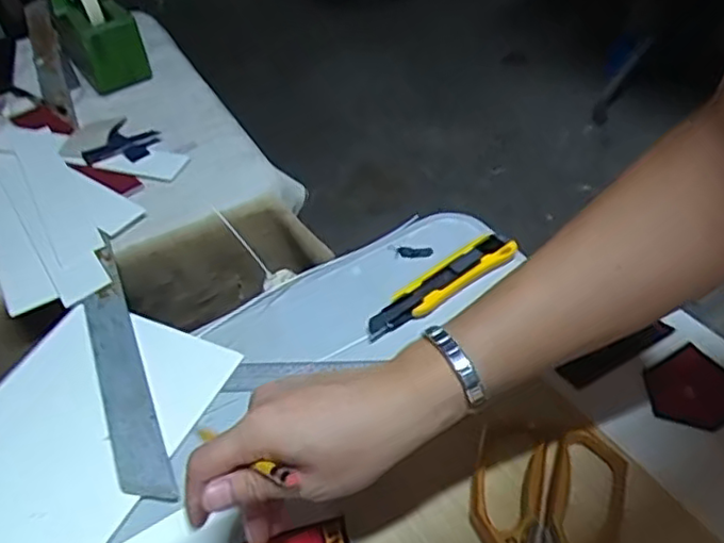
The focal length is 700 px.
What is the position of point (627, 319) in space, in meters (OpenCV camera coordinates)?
(0.142, 0.026, 0.377)

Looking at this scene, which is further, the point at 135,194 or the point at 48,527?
the point at 135,194

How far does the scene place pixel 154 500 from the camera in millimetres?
502

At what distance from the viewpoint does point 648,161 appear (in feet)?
1.239

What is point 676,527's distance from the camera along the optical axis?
457 millimetres

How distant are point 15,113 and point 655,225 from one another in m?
0.849

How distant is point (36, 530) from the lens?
0.500 metres

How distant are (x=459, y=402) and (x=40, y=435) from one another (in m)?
0.359

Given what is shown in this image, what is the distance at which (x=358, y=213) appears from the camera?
1.746m

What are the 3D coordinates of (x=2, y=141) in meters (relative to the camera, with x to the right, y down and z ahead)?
(-0.447, -0.162, 0.850)

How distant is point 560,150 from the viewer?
6.690 feet

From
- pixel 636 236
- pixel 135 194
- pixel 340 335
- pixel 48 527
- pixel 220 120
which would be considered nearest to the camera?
pixel 636 236

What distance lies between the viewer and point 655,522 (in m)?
0.459

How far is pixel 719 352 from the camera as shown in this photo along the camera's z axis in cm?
55.2

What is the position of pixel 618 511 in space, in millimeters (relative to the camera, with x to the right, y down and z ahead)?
(169, 159, 467)

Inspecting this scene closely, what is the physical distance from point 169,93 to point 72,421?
0.506 meters

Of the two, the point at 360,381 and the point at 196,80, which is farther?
the point at 196,80

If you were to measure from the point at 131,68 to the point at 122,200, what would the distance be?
28.4 centimetres

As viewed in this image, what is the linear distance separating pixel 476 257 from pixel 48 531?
0.417 metres

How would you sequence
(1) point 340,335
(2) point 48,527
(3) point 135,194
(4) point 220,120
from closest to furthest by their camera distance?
(2) point 48,527
(1) point 340,335
(3) point 135,194
(4) point 220,120

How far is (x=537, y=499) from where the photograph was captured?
0.475 meters

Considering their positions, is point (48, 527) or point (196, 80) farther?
point (196, 80)

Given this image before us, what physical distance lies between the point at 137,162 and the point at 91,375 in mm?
308
